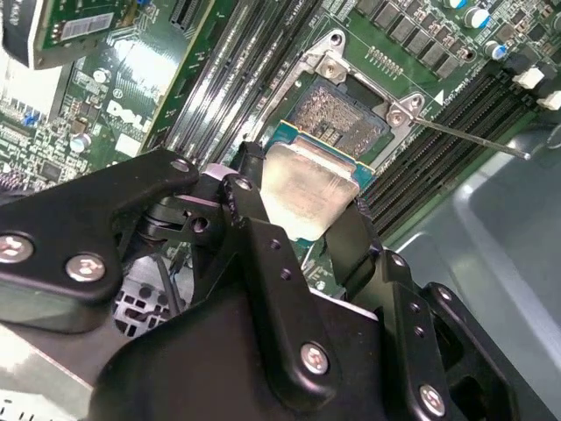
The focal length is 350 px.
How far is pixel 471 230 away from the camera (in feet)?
0.66

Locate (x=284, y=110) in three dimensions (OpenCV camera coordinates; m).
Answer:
(0.003, -0.054, 0.192)

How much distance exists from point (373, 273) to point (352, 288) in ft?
0.03

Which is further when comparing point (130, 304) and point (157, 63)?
point (130, 304)

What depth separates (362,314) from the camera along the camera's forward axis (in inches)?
3.61

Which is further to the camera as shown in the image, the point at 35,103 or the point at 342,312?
the point at 35,103

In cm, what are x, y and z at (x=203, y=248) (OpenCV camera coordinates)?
(-2.3, 1.2, 10.8)

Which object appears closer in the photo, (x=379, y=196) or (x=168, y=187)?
(x=168, y=187)

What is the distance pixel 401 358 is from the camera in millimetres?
74

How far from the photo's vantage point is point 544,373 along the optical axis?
137 mm

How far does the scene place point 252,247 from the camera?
82 mm

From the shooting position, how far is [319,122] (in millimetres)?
192

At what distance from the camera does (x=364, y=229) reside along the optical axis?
5.29 inches

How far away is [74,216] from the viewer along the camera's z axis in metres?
0.07

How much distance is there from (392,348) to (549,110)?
185mm

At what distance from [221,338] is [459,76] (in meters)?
0.18
